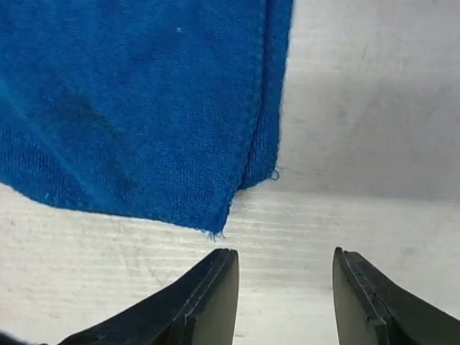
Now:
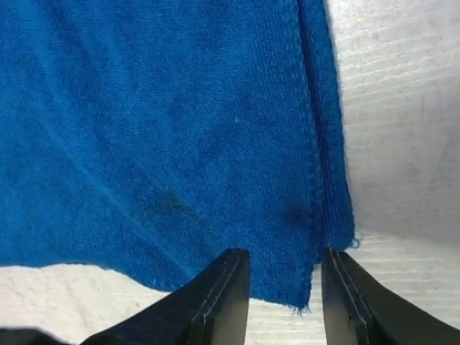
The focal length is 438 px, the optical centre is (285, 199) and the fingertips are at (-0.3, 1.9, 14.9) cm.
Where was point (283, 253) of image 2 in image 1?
[201, 178]
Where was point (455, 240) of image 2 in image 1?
[363, 181]
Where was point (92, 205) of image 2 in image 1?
out of view
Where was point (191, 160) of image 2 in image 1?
[116, 64]
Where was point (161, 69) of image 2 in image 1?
out of view
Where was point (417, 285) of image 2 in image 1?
[321, 220]
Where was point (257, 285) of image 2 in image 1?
[169, 208]
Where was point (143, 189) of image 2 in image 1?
[50, 88]
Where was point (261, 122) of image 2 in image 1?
[205, 37]
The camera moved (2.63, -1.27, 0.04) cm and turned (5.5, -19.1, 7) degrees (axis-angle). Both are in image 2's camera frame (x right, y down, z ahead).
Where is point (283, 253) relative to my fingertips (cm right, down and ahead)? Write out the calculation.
In image 1: (201, 178)
Lens distortion: small
Corrected for the turn = (201, 178) rotated by (-5.5, 19.1, -7) degrees = (349, 222)
Disparity in x = 349 - 283 = 66 px
Pixels from centre = 349 - 285 = 64 px
Depth = (focal length · move right - pixels from centre · move ahead) / disparity = (438 · 2.63 - 64 · 0.04) / 66 = (1151.94 - 2.56) / 66 = 1149.38 / 66 = 17.4 cm
Right of the camera = (x - centre x) · depth / focal length = (283 - 285) · 17.4 / 438 = -0.1 cm
Down from the camera = (y - centre y) · depth / focal length = (253 - 199) · 17.4 / 438 = 2.1 cm
Offset = (right, down, depth) - fingertips = (-0.1, 2.1, 17.4) - (-0.3, 1.9, 14.9) = (0.2, 0.2, 2.5) cm
If I closed now, would that point be between the fingertips? no
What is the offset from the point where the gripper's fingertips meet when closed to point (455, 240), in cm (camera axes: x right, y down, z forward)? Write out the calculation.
In image 1: (363, 181)
Lens distortion: small
Corrected for the turn = (363, 181) rotated by (-5.5, 19.1, -7) degrees = (529, 203)
Disparity in x = 529 - 455 = 74 px
Pixels from centre = 529 - 285 = 244 px
Depth = (focal length · move right - pixels from centre · move ahead) / disparity = (438 · 2.63 - 244 · 0.04) / 74 = (1151.94 - 9.76) / 74 = 1142.18 / 74 = 15.4 cm
Right of the camera = (x - centre x) · depth / focal length = (455 - 285) · 15.4 / 438 = 6.0 cm
Down from the camera = (y - centre y) · depth / focal length = (240 - 199) · 15.4 / 438 = 1.4 cm
Offset = (right, down, depth) - fingertips = (6.0, 1.4, 15.4) - (-0.3, 1.9, 14.9) = (6.3, -0.5, 0.5) cm
If I closed now, would that point be between the fingertips? no
